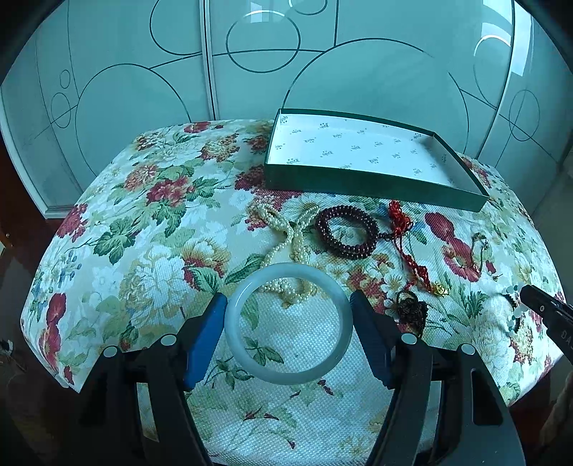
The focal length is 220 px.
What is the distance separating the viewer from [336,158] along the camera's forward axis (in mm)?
301

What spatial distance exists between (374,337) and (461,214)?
28.1 cm

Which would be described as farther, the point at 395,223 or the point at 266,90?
the point at 266,90

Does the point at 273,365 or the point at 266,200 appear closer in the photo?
the point at 273,365

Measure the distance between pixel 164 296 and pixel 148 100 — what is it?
0.517 metres

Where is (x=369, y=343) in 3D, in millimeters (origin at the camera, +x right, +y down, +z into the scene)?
(32, 42, 78)

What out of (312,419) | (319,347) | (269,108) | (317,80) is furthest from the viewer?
(269,108)

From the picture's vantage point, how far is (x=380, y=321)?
79mm

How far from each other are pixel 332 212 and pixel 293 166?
6.3cm

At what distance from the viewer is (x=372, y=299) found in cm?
16.8

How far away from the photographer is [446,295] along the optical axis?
0.542 ft

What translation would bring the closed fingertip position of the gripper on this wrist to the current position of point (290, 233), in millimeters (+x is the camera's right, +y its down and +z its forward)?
(1, -40, 73)

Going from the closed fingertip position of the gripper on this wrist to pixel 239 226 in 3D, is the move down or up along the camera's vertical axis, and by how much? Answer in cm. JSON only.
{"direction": "up", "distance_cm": 4.8}

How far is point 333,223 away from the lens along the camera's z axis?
8.79 inches

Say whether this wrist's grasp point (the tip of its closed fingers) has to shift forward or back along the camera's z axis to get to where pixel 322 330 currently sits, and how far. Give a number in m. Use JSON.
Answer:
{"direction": "forward", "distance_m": 0.023}

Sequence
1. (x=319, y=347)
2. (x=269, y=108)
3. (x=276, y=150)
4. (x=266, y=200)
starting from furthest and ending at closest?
(x=269, y=108) → (x=276, y=150) → (x=266, y=200) → (x=319, y=347)

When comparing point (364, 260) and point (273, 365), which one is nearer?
point (273, 365)

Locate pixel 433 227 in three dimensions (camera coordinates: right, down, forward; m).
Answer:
(0.175, -0.015, 0.224)

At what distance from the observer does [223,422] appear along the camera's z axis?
106mm

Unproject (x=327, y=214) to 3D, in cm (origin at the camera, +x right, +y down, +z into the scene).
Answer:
(3.8, -2.5, 21.5)

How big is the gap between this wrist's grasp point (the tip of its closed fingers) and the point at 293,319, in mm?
38

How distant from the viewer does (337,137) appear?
351 millimetres

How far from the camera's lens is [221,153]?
30.9 centimetres

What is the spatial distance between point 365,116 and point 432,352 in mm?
414

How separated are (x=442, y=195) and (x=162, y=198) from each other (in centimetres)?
36.4

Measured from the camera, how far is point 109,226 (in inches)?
8.46

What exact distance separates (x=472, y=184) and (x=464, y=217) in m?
0.080
